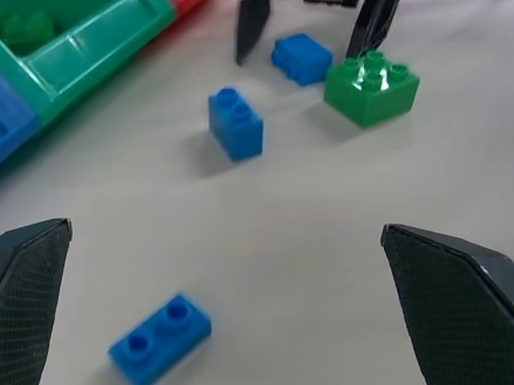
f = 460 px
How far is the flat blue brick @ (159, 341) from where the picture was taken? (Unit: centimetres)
approx. 14.9 cm
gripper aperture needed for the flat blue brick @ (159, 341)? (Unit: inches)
approx. 0.7 in
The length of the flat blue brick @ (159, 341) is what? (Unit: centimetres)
approx. 3.2 cm
